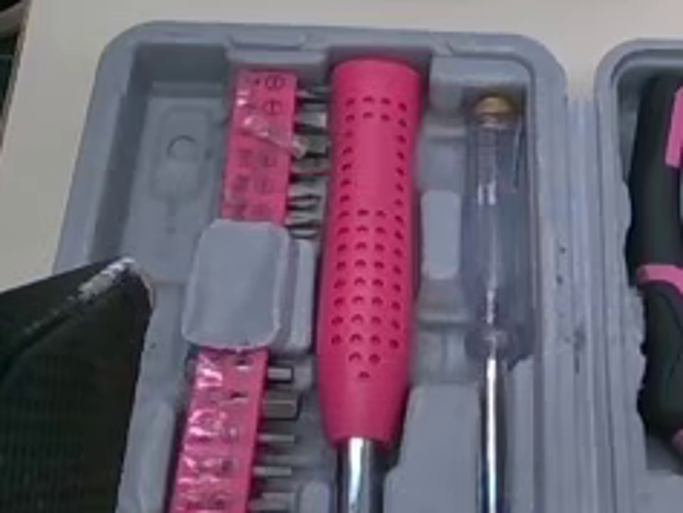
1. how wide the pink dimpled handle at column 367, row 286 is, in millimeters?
21
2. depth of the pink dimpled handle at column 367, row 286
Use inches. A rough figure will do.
10
